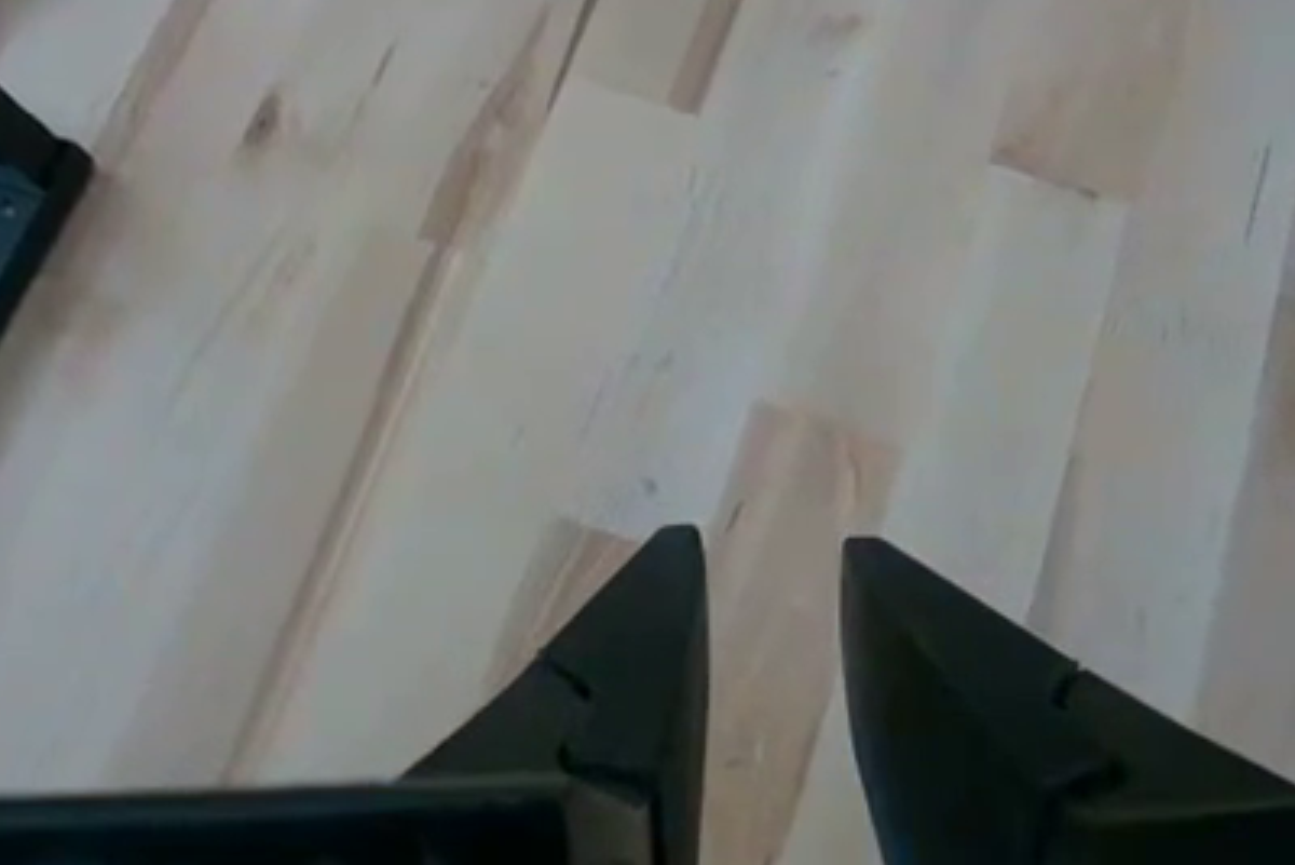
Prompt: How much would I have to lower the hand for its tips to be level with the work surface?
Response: 17.3 cm

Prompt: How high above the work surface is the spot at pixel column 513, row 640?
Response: 0.0 cm

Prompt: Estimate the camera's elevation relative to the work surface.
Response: 28.4 cm

